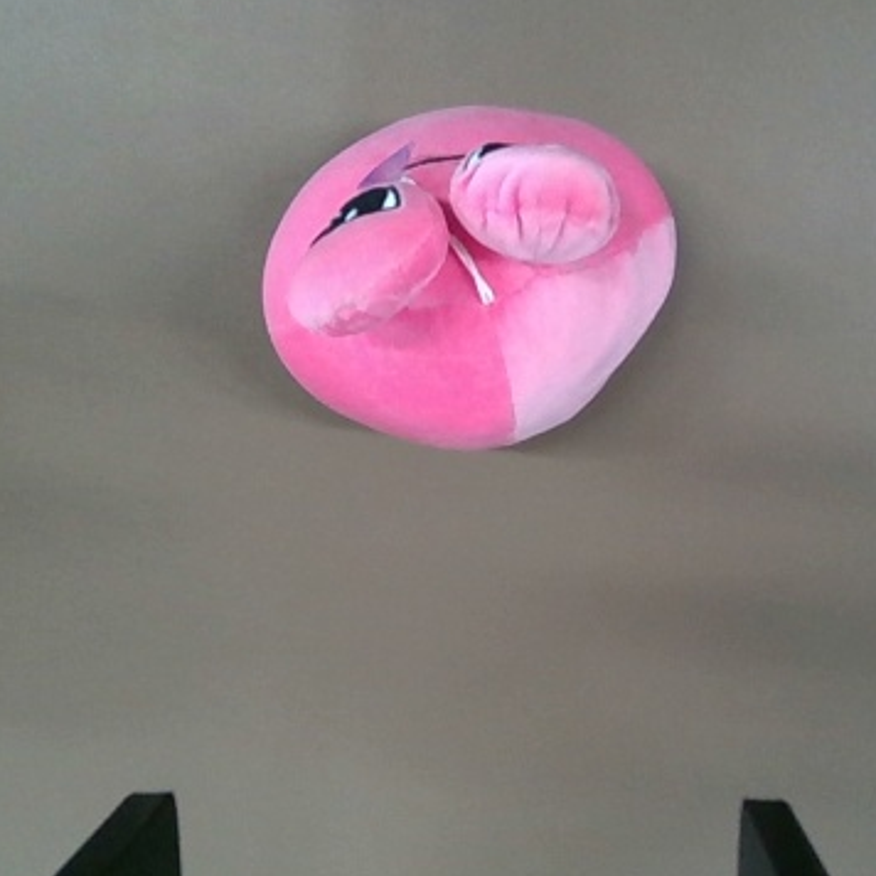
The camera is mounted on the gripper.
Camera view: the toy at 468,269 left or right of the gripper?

Left

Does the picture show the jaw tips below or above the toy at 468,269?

Below

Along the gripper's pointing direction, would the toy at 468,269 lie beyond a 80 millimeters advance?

Yes

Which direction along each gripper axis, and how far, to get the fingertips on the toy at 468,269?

Left by 10 millimeters / up by 112 millimeters / forward by 189 millimeters

